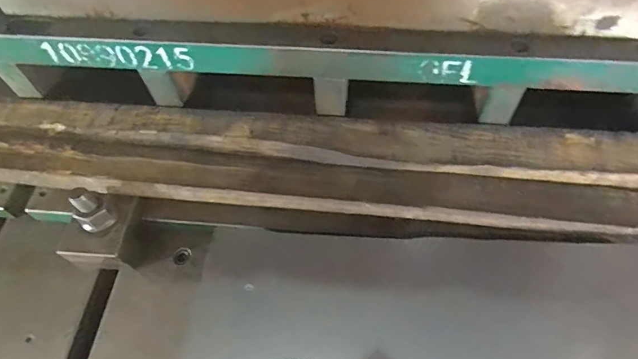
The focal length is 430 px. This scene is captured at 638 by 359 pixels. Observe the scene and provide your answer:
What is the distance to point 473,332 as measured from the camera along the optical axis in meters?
0.53

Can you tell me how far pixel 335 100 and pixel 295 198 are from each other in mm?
143

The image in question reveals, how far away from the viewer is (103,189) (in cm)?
57.0

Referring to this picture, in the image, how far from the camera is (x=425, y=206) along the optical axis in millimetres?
545

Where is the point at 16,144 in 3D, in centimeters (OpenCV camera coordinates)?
(-40.6, -4.7, 59.4)

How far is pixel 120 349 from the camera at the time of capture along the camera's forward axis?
550 mm

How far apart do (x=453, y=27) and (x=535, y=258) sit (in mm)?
299

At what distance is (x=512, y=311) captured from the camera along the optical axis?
52.5 cm

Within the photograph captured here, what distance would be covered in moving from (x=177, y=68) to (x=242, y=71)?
8.3 cm

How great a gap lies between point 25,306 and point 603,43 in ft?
2.61

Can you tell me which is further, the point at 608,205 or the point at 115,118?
the point at 115,118

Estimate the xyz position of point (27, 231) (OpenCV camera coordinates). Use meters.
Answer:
(-0.415, 0.074, 0.631)

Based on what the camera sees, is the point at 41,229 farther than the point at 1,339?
Yes

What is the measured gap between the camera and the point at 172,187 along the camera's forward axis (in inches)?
22.22

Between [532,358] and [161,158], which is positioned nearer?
[532,358]

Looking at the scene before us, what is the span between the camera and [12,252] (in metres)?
0.62

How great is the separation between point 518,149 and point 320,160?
0.860 ft

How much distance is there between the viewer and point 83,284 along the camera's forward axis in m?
0.60

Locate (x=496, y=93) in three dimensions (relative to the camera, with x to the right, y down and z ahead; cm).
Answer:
(22.5, -10.8, 53.8)

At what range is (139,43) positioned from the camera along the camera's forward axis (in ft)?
1.74

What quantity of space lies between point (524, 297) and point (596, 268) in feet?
0.29
